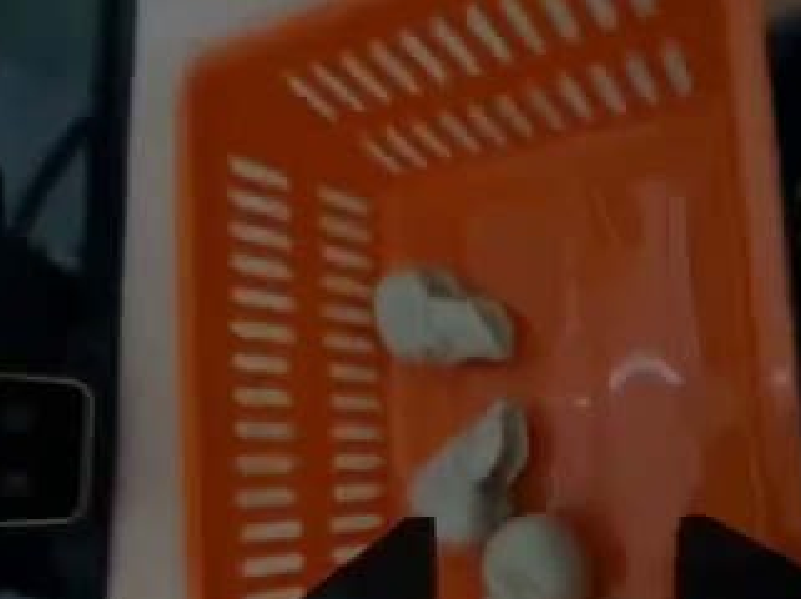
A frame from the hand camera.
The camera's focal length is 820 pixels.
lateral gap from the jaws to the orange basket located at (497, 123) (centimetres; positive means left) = +0.5
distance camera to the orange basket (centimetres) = 17.7
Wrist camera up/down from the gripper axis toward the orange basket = up
